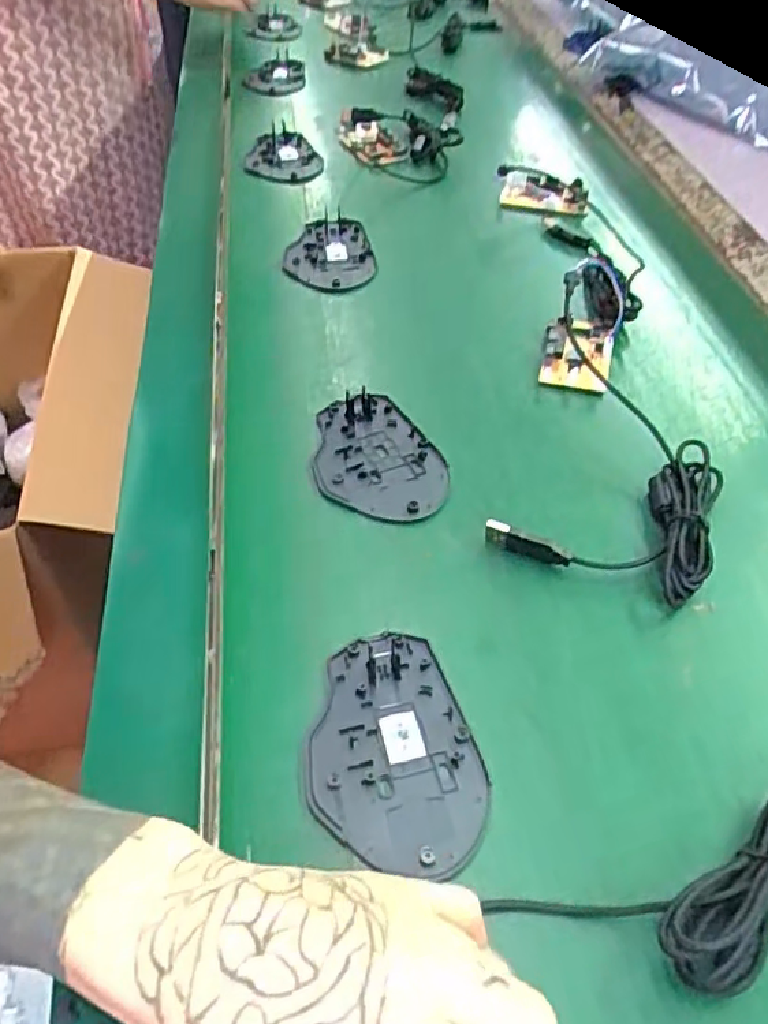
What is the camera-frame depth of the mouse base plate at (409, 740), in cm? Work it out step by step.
Edges: (394, 631), (394, 874)
True size across the view ≈ 10.6 cm
Size in pixels = 874 - 631 = 243 px
Focal length ≈ 760 px
Depth = focal length * true size / size in pixels = 760 * 10.6 / 243 = 33.2 cm
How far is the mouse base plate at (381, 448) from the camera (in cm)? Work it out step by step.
Edges: (311, 466), (448, 466)
True size across the view ≈ 8.3 cm
Size in pixels = 448 - 311 = 137 px
Depth = focal length * true size / size in pixels = 760 * 8.3 / 137 = 46.0 cm
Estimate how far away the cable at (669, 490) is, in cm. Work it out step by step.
Edges: (604, 267), (513, 554)
True size across the view ≈ 17.7 cm
Size in pixels = sqrt((604 - 513)^2 + (554 - 267)^2) = 301 px
Depth = focal length * true size / size in pixels = 760 * 17.7 / 301 = 44.7 cm
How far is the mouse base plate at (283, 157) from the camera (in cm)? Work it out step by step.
Edges: (244, 161), (323, 161)
True size across the view ≈ 8.1 cm
Size in pixels = 323 - 244 = 79 px
Depth = focal length * true size / size in pixels = 760 * 8.1 / 79 = 77.9 cm
